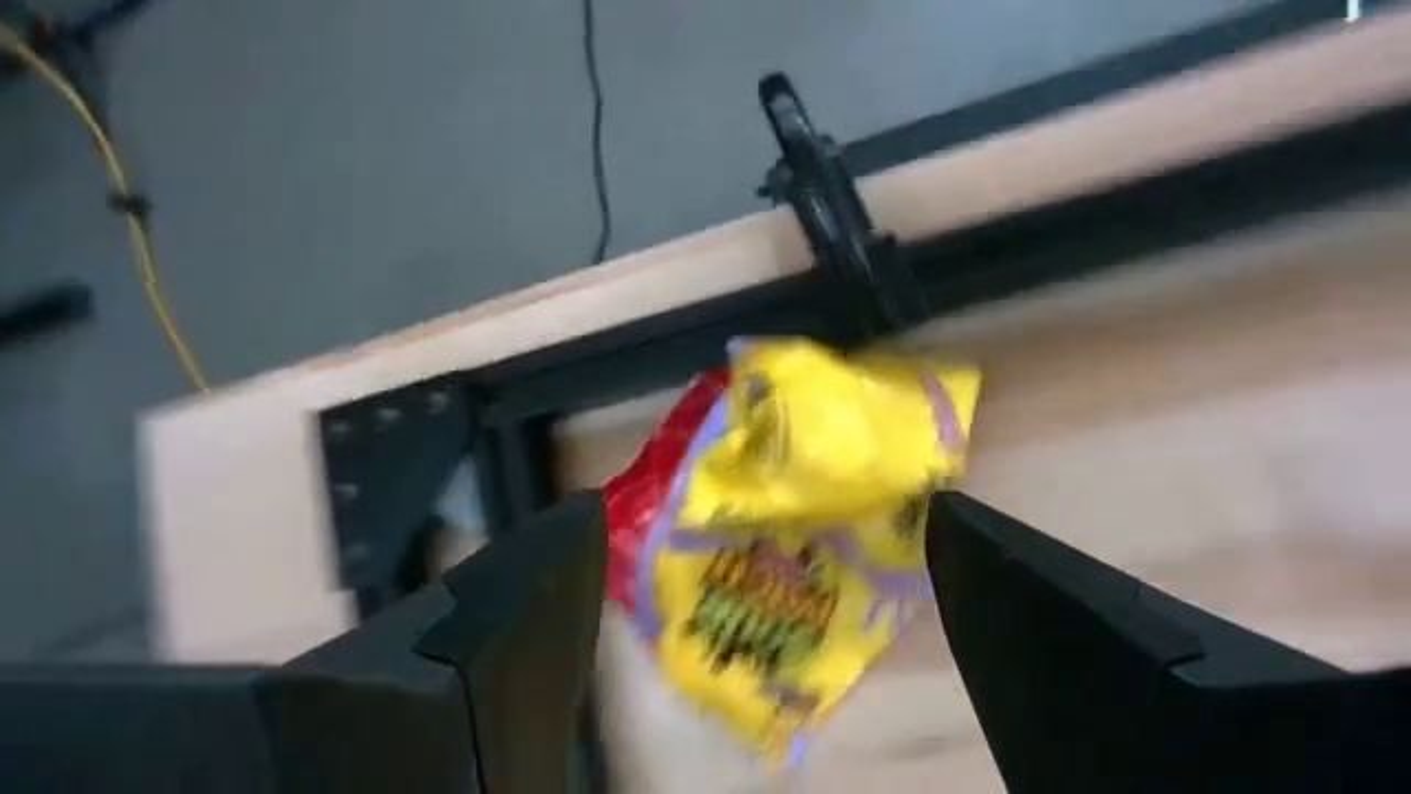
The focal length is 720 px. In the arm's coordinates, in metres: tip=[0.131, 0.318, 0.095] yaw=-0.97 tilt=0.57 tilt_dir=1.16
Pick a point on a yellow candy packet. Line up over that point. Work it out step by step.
Yellow candy packet: at (785, 583)
Spot straight below the gripper: (842, 515)
Offset right in the image: about -0.017 m
Offset up in the image: about -0.018 m
Image right, in the arm's axes = (cos(yaw), sin(yaw)) = (cos(-0.97), sin(-0.97)) = (0.565, -0.825)
Image up, in the arm's axes = (-sin(yaw), cos(yaw)) = (0.825, 0.565)
Move = offset right * image right + offset up * image up = -0.017 * (0.565, -0.825) + (-0.018) * (0.825, 0.565) = (-0.024, 0.004) m
Goal = tip + move = (0.131, 0.318) + (-0.024, 0.004) = (0.107, 0.322) m
Distance to move = sqrt((-0.024)^2 + 0.004^2) = 0.024 m
Lined up to begin with (within 0.02 m)? 0.024 >= 0.02, so no
